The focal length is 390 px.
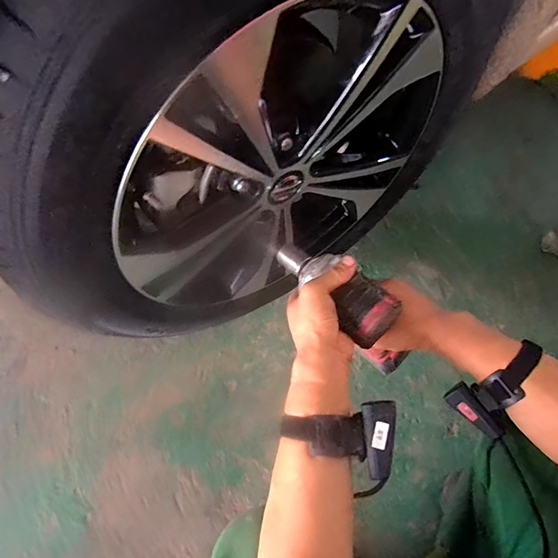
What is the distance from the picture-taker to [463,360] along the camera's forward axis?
1.400 feet

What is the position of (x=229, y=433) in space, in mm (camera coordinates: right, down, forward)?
(-97, 308, 734)

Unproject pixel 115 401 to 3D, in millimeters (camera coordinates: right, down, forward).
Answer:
(-324, 247, 748)

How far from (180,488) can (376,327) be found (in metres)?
0.511

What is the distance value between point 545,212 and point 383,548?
925 millimetres

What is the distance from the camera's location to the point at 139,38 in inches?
9.73

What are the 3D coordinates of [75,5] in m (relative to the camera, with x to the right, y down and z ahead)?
(-0.111, -0.147, 0.226)

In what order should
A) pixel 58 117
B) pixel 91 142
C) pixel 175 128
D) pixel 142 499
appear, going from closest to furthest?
pixel 58 117 → pixel 91 142 → pixel 175 128 → pixel 142 499

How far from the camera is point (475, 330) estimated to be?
43.6cm

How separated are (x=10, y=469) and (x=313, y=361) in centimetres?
66.3

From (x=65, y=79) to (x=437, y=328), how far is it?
40.9 cm

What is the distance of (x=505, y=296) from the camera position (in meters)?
0.905

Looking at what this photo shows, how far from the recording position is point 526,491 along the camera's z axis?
0.409 m

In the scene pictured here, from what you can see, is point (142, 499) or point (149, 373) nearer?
point (142, 499)

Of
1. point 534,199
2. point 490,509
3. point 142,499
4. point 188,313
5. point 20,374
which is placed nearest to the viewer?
point 490,509

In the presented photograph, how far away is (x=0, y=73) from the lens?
0.777ft

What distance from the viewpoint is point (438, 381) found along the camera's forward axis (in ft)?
2.573

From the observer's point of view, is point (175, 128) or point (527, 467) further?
point (527, 467)

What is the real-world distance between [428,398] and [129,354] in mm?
630

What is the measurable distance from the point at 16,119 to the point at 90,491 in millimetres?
664

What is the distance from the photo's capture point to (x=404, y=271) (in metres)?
0.936

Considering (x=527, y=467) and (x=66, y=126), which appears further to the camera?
(x=527, y=467)

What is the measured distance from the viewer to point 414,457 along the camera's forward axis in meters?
0.739
